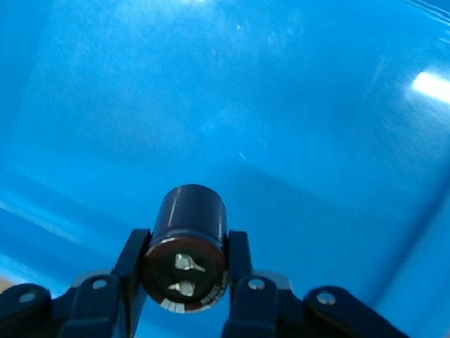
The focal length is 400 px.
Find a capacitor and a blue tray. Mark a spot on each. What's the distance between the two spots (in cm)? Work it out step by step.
Capacitor: at (186, 245), depth ≈ 13.5 cm
Blue tray: at (313, 71), depth ≈ 22.5 cm
Gap across the image ≈ 9.5 cm
Depth gap = 22.5 − 13.5 = 9.0 cm
Total distance = √(gap across the image² + depth gap²) = √(9.5² + 9.0²) = 13.1 cm
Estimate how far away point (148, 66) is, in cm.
23.4
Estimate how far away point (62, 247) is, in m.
0.257
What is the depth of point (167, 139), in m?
0.243
